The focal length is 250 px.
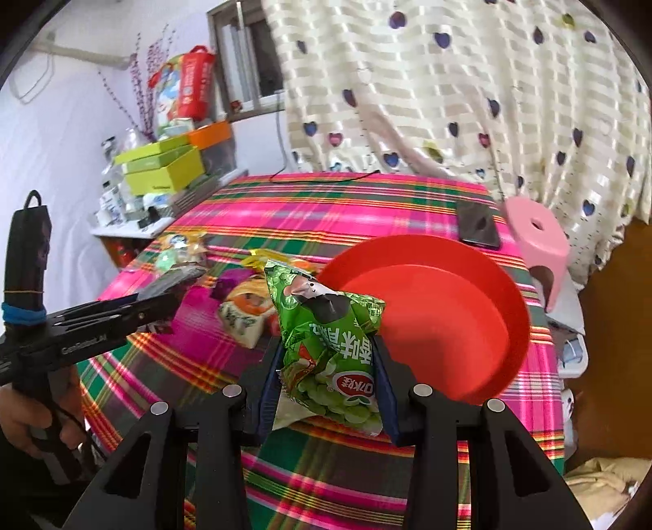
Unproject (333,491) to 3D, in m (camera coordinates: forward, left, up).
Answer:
(0.143, -0.006, -0.167)

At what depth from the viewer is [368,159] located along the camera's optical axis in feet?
2.356

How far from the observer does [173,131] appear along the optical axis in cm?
64.9

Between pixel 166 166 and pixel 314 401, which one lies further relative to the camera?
pixel 166 166

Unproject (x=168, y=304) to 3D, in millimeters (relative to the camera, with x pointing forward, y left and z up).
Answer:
(174, 127, -22)

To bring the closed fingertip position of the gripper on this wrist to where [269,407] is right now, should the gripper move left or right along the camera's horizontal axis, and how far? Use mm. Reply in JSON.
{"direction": "left", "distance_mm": 21}

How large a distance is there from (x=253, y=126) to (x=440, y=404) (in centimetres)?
99.2

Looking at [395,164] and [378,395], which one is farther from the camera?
[395,164]

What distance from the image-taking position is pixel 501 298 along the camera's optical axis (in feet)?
0.756

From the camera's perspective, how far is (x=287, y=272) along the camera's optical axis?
0.389 feet

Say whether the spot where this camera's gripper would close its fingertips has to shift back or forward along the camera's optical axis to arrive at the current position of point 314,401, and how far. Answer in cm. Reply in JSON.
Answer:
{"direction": "back", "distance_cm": 2.4}

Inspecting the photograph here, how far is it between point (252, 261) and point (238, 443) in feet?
0.943

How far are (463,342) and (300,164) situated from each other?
73.8cm

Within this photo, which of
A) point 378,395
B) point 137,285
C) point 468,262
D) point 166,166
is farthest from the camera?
point 166,166

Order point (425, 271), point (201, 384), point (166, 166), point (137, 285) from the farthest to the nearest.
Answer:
point (166, 166) > point (137, 285) > point (425, 271) > point (201, 384)

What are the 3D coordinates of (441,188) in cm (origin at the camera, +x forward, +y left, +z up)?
(52.7, -27.7, 21.3)

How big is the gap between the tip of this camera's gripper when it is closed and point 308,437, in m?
0.114

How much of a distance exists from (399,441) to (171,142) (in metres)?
0.864

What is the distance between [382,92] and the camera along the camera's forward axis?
1.658 ft

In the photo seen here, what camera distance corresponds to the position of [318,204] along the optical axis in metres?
0.512

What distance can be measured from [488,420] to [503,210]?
67.1cm

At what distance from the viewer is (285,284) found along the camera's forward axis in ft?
0.378

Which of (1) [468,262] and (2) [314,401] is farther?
(1) [468,262]

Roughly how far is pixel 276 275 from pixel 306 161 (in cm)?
75.1

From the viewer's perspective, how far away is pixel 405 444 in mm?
63

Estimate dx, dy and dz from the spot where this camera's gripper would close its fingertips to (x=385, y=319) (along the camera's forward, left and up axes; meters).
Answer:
(0.132, -0.063, -0.009)

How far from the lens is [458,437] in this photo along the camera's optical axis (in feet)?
0.202
